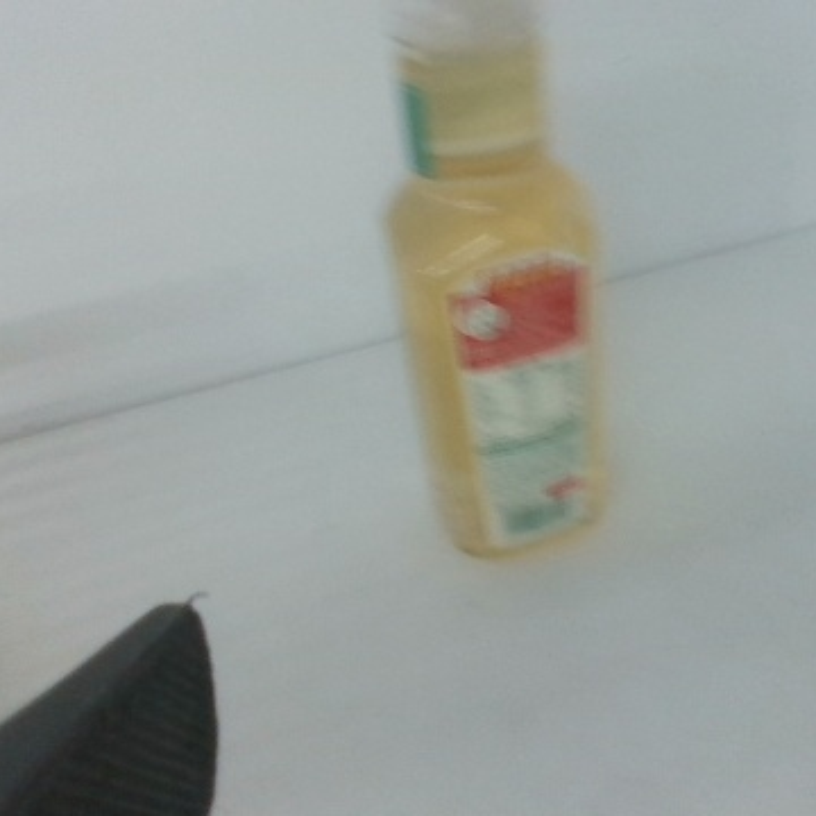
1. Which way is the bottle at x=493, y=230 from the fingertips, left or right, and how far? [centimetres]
left by 0.3 cm
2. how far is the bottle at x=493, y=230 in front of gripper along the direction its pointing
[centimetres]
19.4 cm
